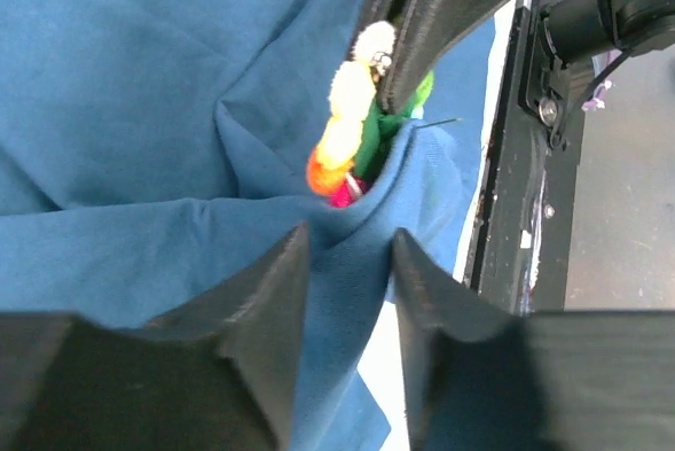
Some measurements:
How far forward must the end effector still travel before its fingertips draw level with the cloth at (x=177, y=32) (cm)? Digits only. 12.3
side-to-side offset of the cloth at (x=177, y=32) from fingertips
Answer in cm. left by 9.2
